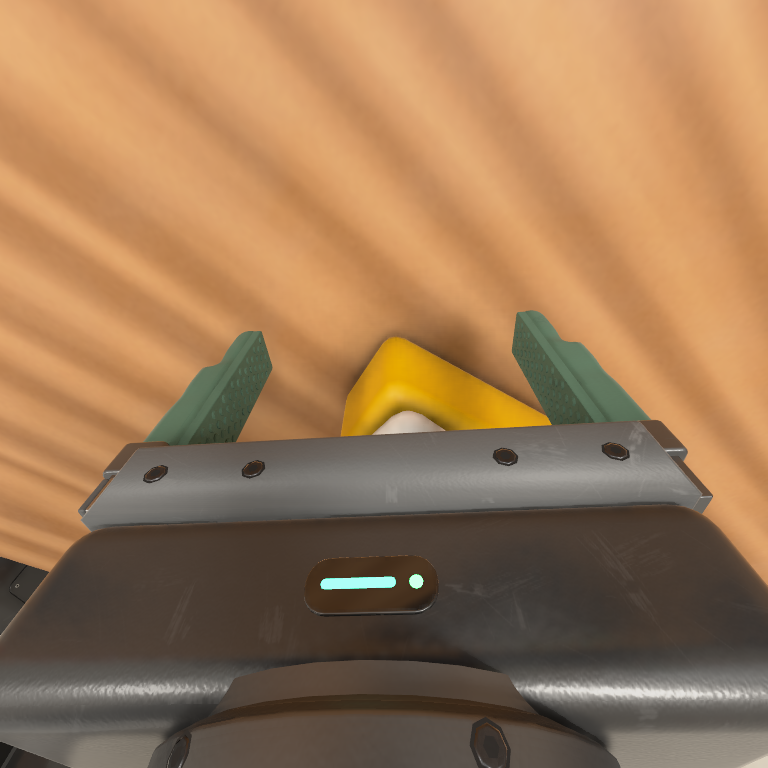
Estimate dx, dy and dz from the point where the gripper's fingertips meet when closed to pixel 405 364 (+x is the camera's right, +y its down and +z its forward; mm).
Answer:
(9, 10, 16)

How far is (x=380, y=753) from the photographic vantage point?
3.2 centimetres

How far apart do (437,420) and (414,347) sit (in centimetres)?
4.9

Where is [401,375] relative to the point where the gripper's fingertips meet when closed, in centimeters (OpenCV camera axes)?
(0.6, 1.5, 0.7)

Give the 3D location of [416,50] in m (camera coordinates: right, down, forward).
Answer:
(0.012, -0.128, 0.139)

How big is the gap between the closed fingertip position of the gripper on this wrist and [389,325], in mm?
45

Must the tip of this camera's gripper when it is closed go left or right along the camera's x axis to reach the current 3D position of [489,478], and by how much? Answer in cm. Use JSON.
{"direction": "right", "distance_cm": 1.8}

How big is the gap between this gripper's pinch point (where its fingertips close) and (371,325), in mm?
46

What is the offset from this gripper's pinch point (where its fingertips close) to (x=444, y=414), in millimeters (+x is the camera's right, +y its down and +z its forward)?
(26, 34, 6)

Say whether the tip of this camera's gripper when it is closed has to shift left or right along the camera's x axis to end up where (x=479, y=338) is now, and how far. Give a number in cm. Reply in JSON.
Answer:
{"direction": "right", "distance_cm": 5.3}

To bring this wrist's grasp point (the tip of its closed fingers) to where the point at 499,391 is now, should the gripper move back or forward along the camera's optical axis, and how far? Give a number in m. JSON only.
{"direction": "forward", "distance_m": 0.057}

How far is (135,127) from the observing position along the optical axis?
6.05 inches

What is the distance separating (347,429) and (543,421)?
0.122m

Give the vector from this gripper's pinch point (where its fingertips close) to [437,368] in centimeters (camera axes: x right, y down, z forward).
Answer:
(2.7, 1.1, 3.2)

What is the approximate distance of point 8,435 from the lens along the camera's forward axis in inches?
10.17

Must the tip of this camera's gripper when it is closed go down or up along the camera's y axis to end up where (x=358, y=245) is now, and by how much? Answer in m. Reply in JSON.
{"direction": "up", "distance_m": 0.050}

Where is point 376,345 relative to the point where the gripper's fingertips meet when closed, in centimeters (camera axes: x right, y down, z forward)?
(-0.6, -0.3, 5.0)

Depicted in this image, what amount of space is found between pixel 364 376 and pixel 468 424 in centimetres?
6.5

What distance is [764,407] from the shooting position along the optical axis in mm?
236

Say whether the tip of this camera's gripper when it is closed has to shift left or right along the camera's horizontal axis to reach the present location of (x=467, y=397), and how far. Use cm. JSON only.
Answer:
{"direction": "right", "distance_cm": 4.2}
